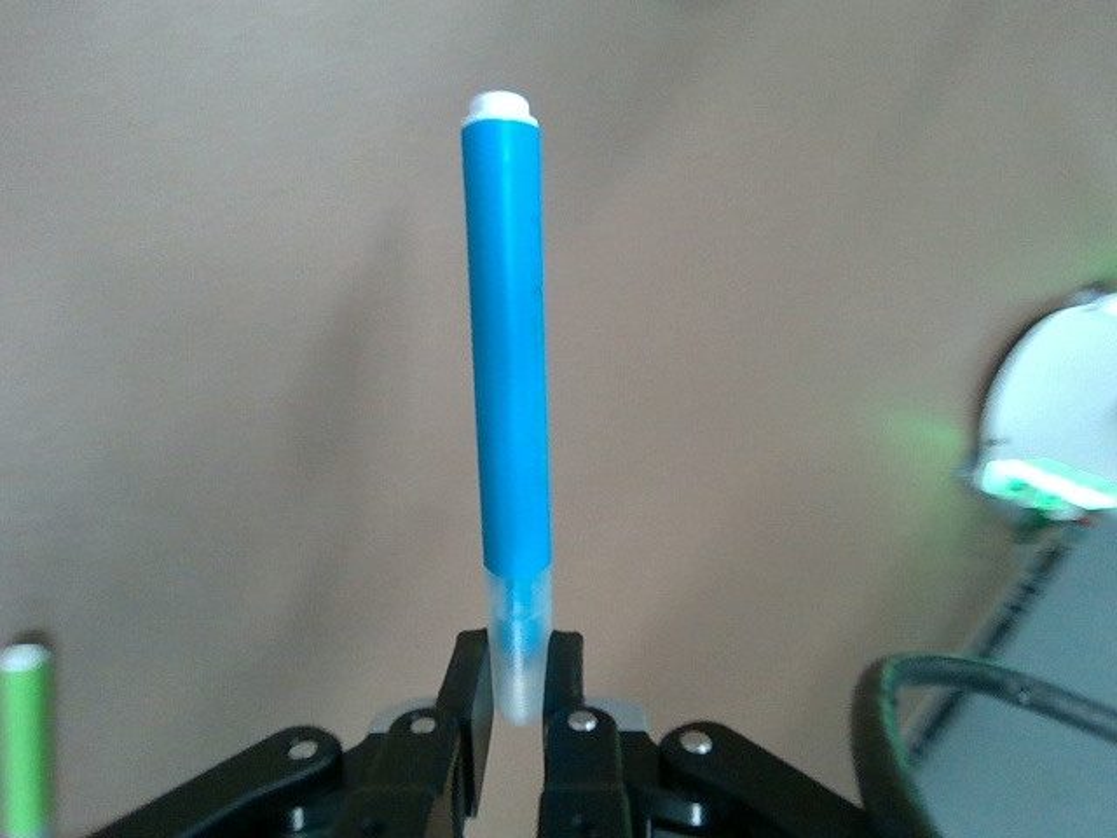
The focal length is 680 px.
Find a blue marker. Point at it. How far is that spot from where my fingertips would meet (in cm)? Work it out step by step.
Where the fingertips would meet: at (518, 667), depth ≈ 16.4 cm
Blue marker: at (507, 376), depth ≈ 12.7 cm
Ahead = object depth - fingertip depth = 12.7 - 16.4 = -3.7 cm
Right of the fingertips ≈ 0.0 cm
Down from the fingertips ≈ -6.8 cm
Total distance = sqrt(ahead^2 + right^2 + down^2) = sqrt((-3.7)^2 + 0.0^2 + (-6.8)^2) = 7.7 cm
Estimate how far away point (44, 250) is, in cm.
25.9
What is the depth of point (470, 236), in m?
0.124
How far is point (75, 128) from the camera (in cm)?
25.1
